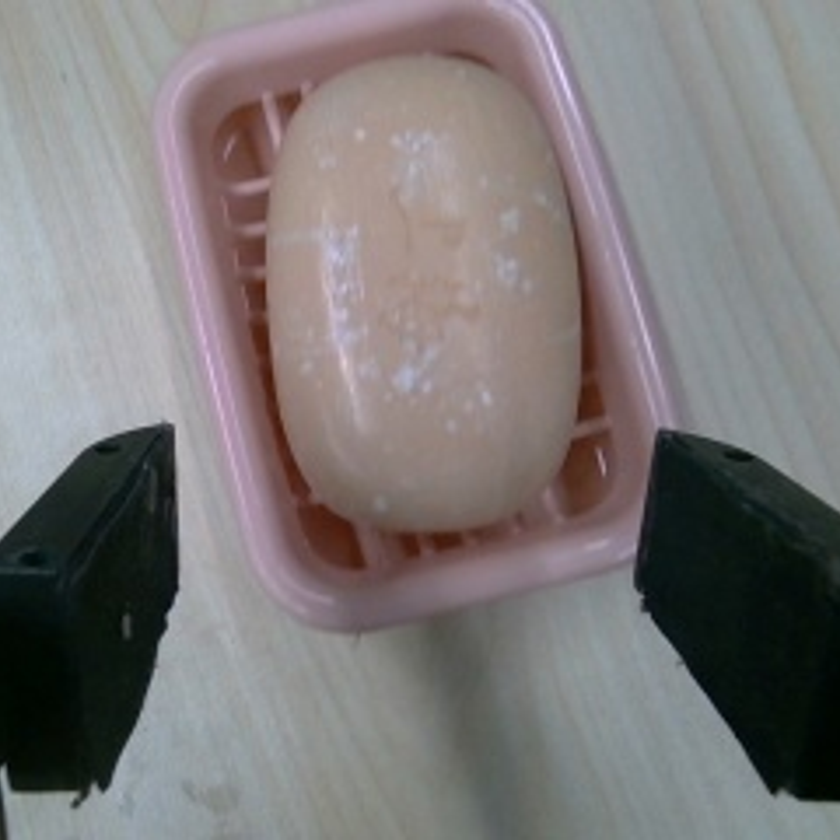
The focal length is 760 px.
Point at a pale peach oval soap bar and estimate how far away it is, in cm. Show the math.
Location: (425, 320)
Edges: (423, 57), (423, 530)
Size in the image = 530 - 57 = 473 px
True size: about 8.8 cm
Distance from the camera = focal length * true size / size in the image = 760 * 8.8 / 473 = 14.1 cm
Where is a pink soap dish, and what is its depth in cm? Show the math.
Location: (358, 579)
Edges: (202, 355), (626, 249)
Size in the image = sqrt((626 - 202)^2 + (355 - 249)^2) = 437 px
True size: about 8.5 cm
Distance from the camera = focal length * true size / size in the image = 760 * 8.5 / 437 = 14.8 cm
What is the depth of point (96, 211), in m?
0.184
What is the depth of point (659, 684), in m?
0.166
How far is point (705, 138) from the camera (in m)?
0.180
